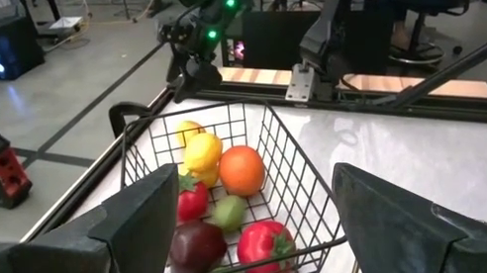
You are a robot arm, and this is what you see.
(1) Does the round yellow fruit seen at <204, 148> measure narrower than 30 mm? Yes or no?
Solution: No
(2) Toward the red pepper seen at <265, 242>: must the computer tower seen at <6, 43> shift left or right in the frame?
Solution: right
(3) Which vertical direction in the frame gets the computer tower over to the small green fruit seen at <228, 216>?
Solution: down
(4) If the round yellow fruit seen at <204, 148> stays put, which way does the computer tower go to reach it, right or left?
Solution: right
